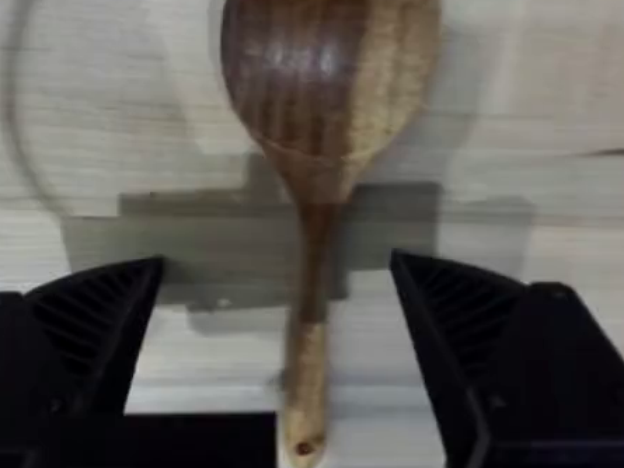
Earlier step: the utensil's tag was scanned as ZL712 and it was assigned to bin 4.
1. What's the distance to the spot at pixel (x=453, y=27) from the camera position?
17.9 centimetres
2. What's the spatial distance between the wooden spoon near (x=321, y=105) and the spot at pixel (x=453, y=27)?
5.3 centimetres
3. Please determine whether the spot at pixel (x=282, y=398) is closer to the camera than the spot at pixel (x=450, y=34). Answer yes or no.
no
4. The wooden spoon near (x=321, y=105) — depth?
17.2 centimetres
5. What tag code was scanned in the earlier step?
The scanned tag code was ZL712.
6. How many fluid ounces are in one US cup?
8 fluid ounces
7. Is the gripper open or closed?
Open
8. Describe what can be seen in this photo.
A brown wooden spoon lies on a pale, wood-grained surface, with its bowl at the top and its handle pointing down. Black gripper fingers come in from the lower left and lower right. Grey shadows fall across the surface around the handle.
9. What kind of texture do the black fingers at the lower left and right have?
Parallel ridges
